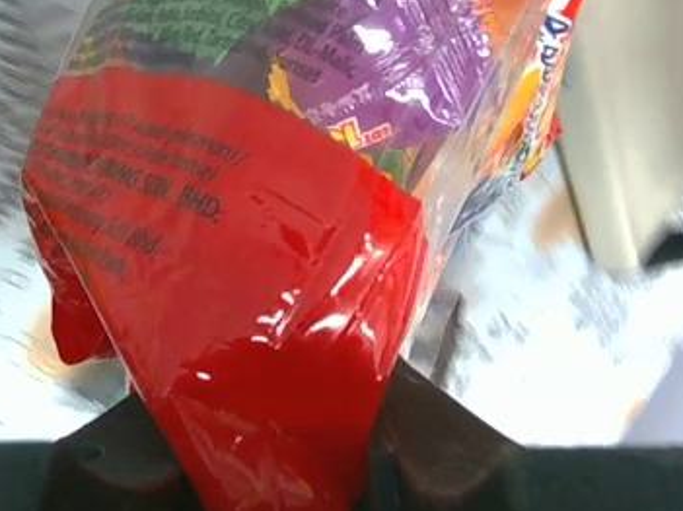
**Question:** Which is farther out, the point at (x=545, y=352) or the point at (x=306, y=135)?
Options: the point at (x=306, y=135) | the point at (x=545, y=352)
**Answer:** the point at (x=545, y=352)

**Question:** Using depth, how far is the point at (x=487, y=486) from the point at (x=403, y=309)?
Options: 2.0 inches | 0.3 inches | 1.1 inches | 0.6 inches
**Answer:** 2.0 inches

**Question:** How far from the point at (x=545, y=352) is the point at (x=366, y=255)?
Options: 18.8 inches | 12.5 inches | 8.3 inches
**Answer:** 18.8 inches

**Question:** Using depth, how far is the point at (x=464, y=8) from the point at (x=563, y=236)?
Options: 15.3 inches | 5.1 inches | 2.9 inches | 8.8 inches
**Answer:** 15.3 inches

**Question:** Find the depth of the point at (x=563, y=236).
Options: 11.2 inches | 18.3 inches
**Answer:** 18.3 inches

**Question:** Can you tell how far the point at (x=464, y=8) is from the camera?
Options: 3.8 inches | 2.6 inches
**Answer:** 3.8 inches

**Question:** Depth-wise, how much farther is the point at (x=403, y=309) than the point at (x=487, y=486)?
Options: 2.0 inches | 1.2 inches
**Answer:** 2.0 inches

